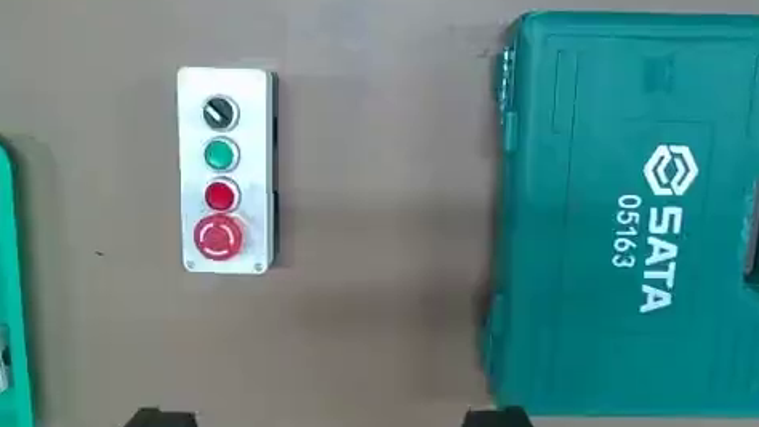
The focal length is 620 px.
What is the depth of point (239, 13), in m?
0.541
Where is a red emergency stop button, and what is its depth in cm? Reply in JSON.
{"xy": [216, 234], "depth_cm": 50.1}
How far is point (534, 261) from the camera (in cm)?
51.0
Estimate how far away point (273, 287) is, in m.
0.595
